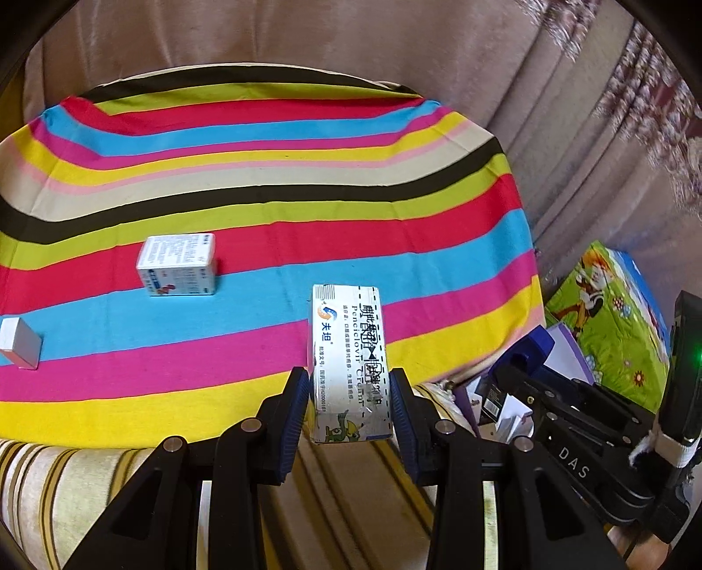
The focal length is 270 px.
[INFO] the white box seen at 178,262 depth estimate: 7.3 in.
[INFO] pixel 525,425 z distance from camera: 11.2 in.
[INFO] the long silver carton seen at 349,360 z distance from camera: 4.4 in.
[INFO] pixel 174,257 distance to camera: 7.4 in.
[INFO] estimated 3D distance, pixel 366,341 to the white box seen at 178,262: 6.5 in.
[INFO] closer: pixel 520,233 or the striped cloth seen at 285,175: Pixel 520,233.
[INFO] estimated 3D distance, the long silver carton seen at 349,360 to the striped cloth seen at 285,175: 13.5 in.
